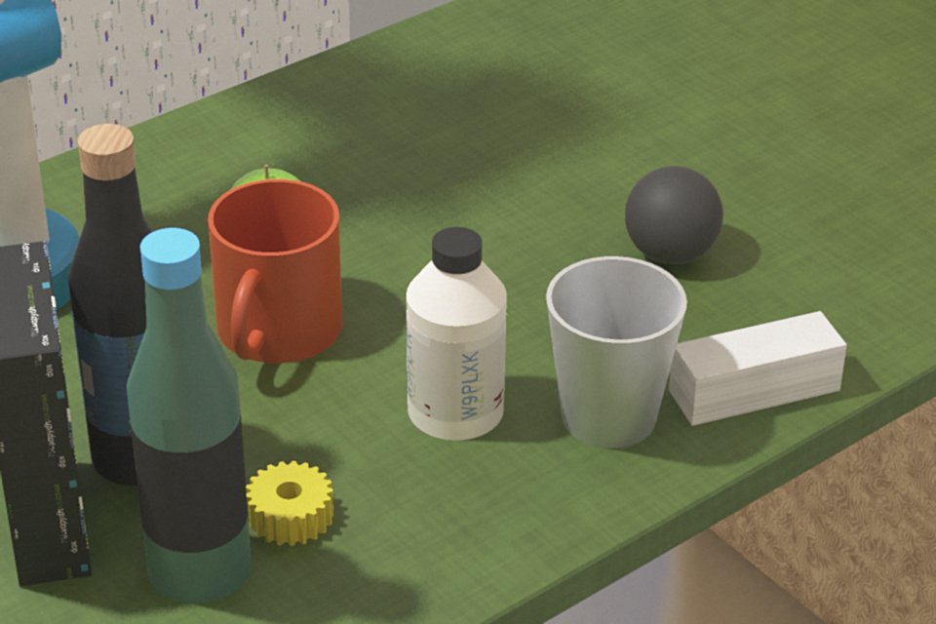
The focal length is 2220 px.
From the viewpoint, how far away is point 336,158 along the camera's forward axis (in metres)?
1.608

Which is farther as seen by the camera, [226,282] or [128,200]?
[226,282]

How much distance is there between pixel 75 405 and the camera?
139.2 centimetres

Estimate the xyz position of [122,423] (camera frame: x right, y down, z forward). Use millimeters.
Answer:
(-203, 66, 1303)

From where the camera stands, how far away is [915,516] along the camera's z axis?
6.880 feet

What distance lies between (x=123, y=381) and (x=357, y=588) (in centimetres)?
18.1

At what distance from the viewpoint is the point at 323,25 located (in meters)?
2.912

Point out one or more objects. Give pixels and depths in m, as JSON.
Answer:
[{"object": "cup", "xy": [613, 371], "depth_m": 1.315}, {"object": "bottle", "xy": [455, 340], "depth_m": 1.320}]

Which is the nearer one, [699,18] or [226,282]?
[226,282]

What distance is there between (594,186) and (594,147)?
0.163 feet

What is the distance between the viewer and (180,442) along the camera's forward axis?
118.2 centimetres

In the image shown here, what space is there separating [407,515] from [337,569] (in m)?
0.060

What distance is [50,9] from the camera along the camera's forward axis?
4.452 ft

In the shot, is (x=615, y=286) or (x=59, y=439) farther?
(x=615, y=286)

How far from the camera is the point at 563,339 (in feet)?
4.325

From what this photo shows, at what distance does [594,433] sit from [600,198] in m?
0.265

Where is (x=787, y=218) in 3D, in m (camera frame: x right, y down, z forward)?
(0.224, -0.065, 1.555)

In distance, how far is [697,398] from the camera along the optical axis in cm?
136.8
